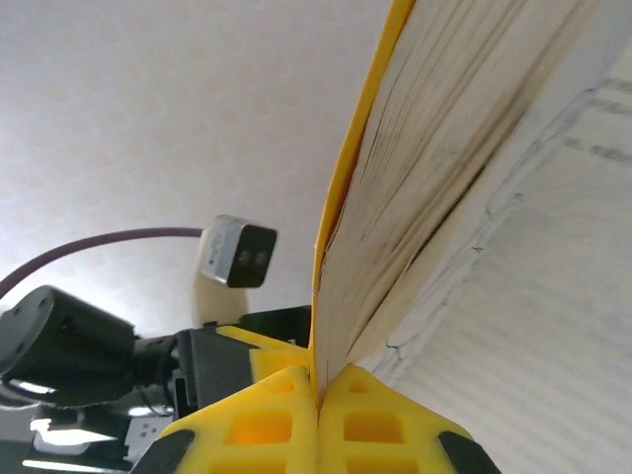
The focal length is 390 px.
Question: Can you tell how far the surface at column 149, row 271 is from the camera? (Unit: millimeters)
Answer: 664

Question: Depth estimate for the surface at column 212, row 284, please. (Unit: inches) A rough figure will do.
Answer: 9

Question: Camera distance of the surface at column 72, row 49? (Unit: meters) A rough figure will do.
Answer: 0.51

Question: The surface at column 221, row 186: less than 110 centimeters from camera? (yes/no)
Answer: yes

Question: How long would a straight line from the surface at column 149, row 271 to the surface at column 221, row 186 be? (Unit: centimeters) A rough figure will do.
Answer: 19

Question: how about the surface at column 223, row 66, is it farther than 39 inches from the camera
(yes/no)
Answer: no

